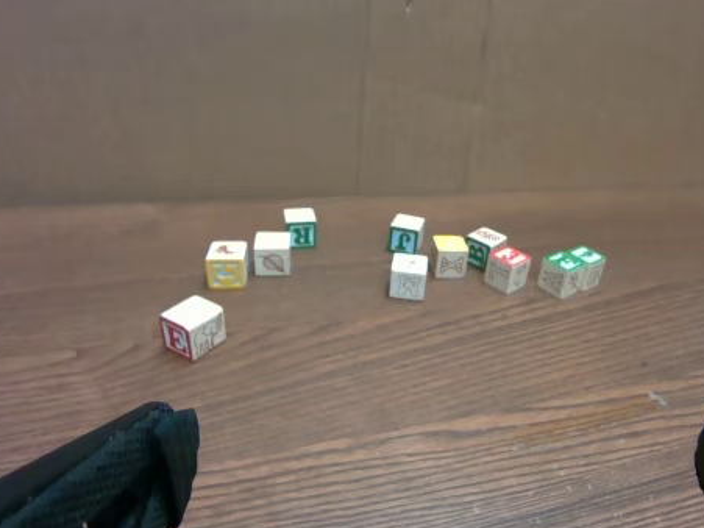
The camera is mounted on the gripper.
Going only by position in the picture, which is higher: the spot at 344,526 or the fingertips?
The fingertips
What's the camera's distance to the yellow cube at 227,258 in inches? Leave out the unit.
16.4
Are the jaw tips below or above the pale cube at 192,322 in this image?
Below
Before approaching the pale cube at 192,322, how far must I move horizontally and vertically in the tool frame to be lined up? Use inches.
left by 6.2 and down by 4.7
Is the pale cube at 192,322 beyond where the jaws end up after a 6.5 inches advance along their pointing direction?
Yes
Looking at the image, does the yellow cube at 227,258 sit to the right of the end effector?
No
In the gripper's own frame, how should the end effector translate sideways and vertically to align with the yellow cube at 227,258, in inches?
left by 6.5 and down by 4.5
